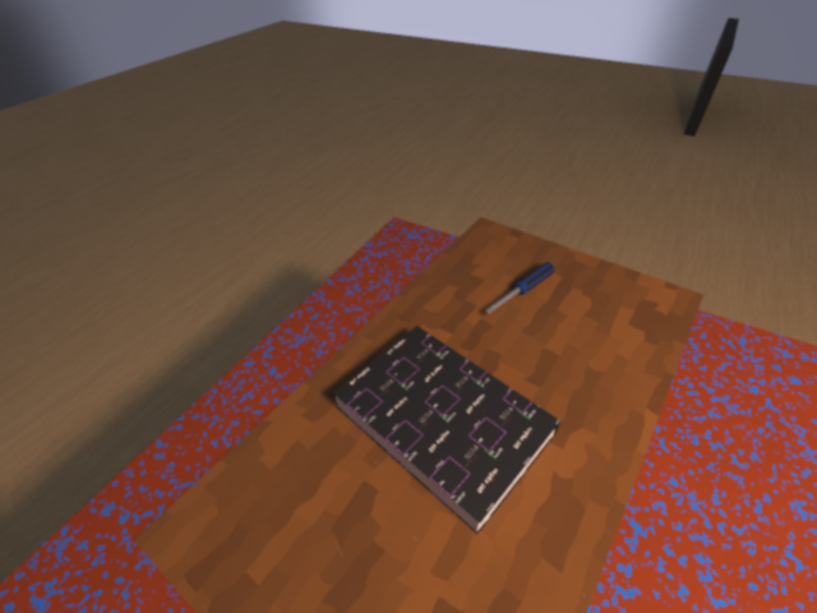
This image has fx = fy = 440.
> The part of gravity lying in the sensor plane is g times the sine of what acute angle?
46 degrees
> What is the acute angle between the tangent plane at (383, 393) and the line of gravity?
90 degrees
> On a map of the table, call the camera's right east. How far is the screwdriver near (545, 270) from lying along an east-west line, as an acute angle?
41 degrees
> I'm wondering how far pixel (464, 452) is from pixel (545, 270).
328 mm
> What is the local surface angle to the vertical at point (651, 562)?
90 degrees
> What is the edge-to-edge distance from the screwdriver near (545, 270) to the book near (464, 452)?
93 mm
